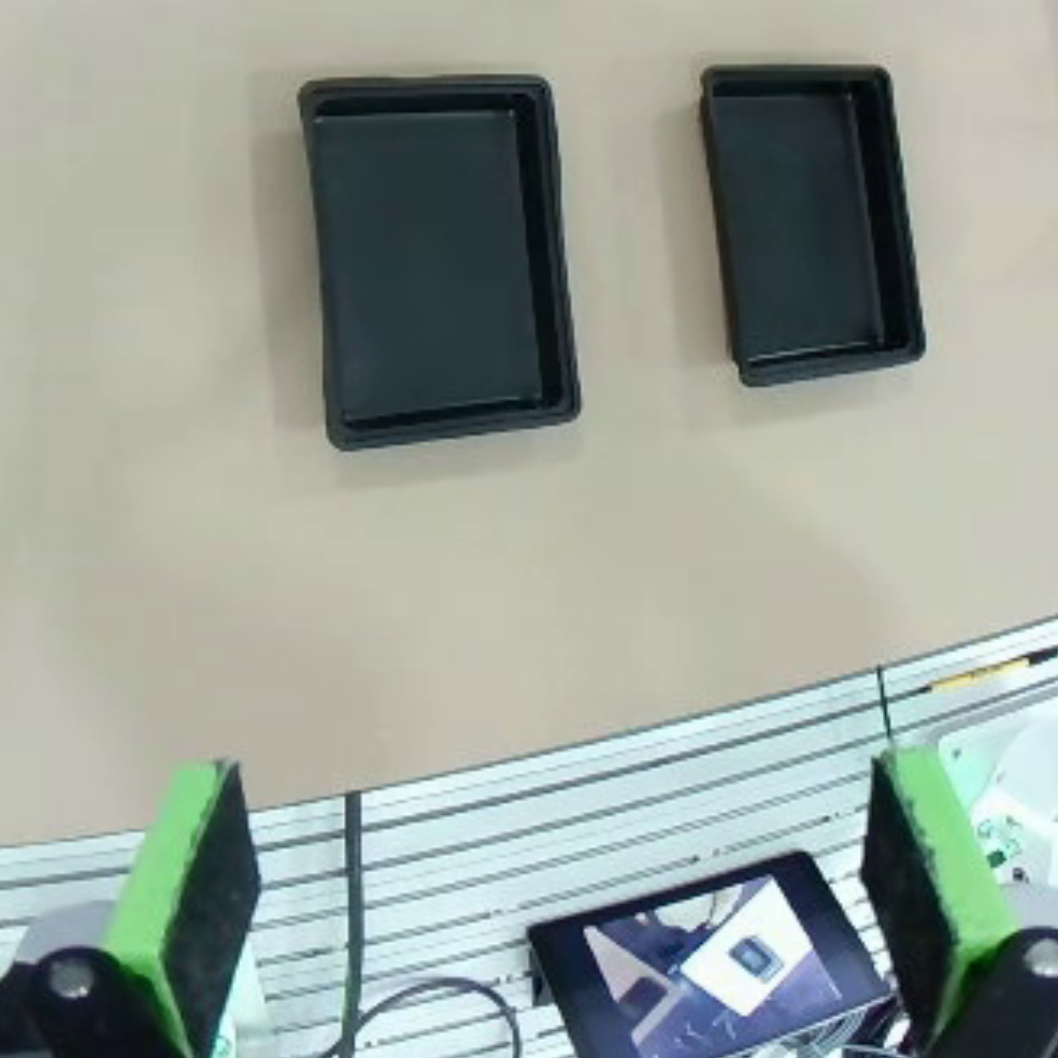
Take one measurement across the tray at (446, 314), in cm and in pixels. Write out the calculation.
Physical span ≈ 13.1 cm
Edges: (320, 267), (561, 247)
Span in the image = √((561 − 320)² + (267 − 247)²) = 242 px
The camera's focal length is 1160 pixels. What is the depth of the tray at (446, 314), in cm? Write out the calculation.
Distance from the camera = focal length × physical span ÷ span in the image = 1160 × 13.1 ÷ 242 = 62.8 cm
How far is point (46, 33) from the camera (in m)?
0.543
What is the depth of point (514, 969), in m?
0.813
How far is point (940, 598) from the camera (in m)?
0.762
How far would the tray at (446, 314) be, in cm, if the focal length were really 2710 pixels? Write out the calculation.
Distance from the camera = focal length × physical span ÷ span in the image = 2710 × 13.1 ÷ 242 = 146.7 cm
